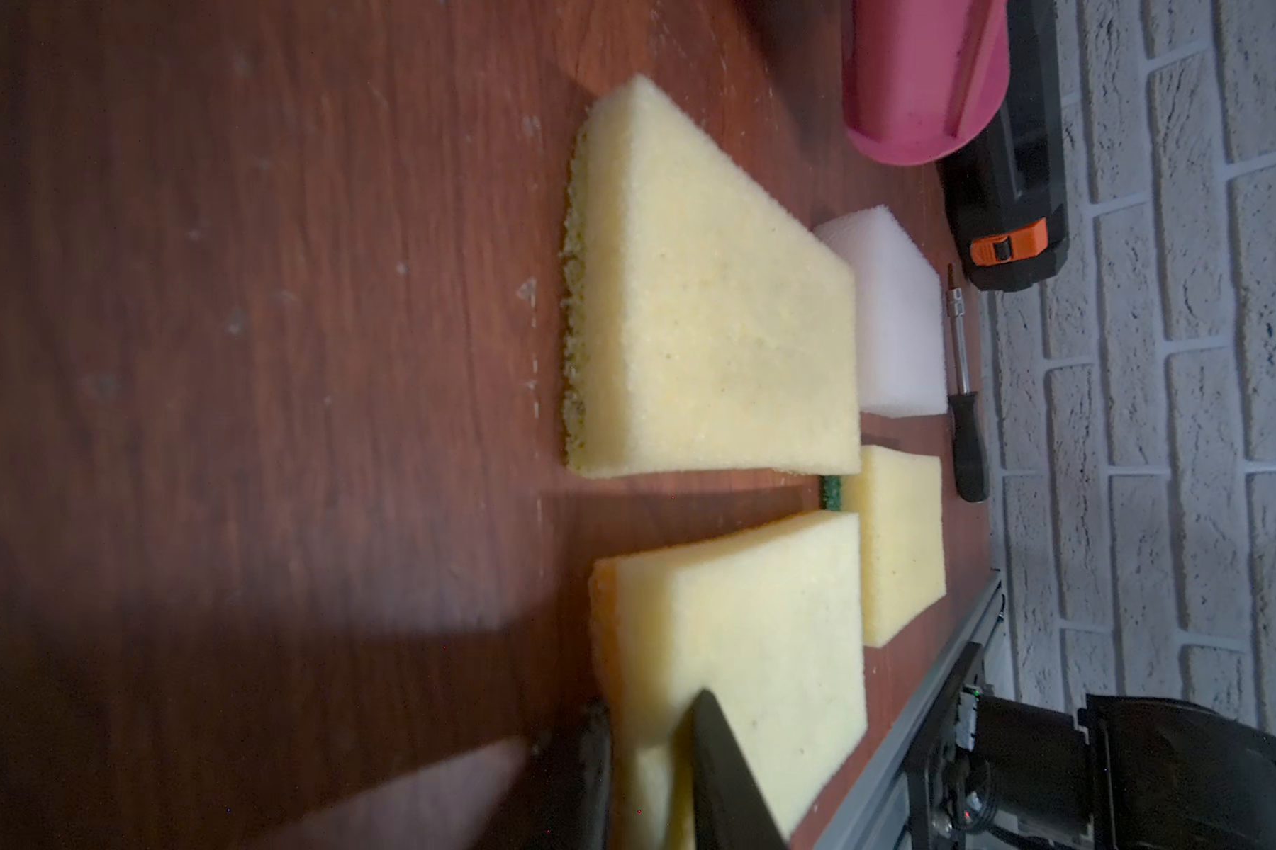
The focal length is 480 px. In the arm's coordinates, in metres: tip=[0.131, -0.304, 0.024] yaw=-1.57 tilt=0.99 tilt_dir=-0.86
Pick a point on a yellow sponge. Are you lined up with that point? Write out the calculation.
Yellow sponge: at (760, 625)
Going straight down, the gripper lands at: (629, 698)
Error right in the picture ≈ 0.021 m
Error up in the picture ≈ 0.013 m
Picture right, in the arm's axes = (cos(yaw), sin(yaw)) = (cos(-1.57), sin(-1.57)) = (0.001, -1.000)
Picture up, in the arm's axes = (-sin(yaw), cos(yaw)) = (1.000, 0.001)
Move = error right × picture right + error up × picture up = 0.021 × (0.001, -1.000) + 0.013 × (1.000, 0.001) = (0.013, -0.021) m
Target = tip + move = (0.131, -0.304) + (0.013, -0.021) = (0.144, -0.325) m
Distance to move = √(0.013² + (-0.021)²) = 0.025 m
Lined up (within 0.02 m)? 0.025 ≥ 0.02, so no
